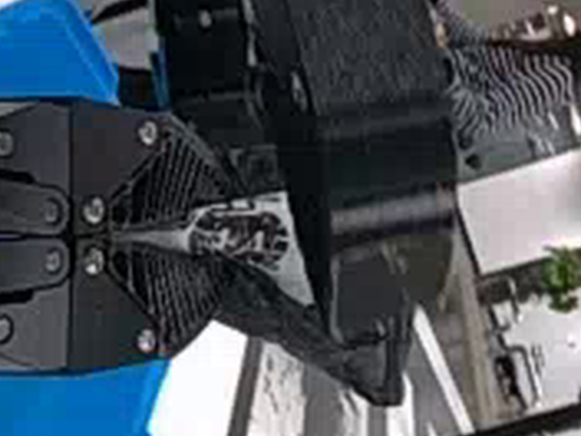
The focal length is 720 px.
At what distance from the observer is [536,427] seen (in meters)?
1.787

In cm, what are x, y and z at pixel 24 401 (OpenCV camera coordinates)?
(-15.5, 11.1, 47.7)

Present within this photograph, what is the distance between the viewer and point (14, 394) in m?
0.479

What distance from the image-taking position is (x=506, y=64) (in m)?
1.960

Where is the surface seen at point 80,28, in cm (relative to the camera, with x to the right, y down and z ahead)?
(-14.3, -13.5, 55.8)

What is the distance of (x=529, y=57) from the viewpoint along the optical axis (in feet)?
6.453

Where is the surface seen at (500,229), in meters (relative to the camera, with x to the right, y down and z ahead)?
(2.201, 0.120, 7.326)

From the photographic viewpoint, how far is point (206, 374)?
716 millimetres

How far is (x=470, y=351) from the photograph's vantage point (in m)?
7.026

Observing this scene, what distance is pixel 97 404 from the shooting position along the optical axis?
0.478 m

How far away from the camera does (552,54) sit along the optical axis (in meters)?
1.969

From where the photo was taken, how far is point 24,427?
46.4 centimetres
